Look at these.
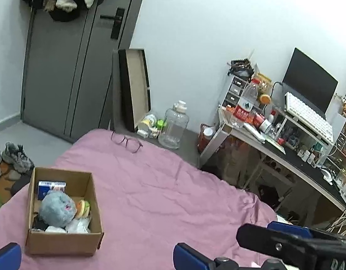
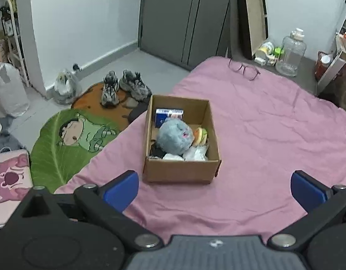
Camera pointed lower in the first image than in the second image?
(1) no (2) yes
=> (1) no
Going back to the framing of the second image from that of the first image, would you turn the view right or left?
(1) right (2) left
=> (2) left
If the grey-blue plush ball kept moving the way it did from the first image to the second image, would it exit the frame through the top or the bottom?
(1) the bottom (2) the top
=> (2) the top
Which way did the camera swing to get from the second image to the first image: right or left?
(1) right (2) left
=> (1) right
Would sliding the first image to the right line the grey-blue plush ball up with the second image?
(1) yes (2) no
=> (1) yes
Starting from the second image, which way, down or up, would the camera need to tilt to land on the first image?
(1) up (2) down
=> (1) up
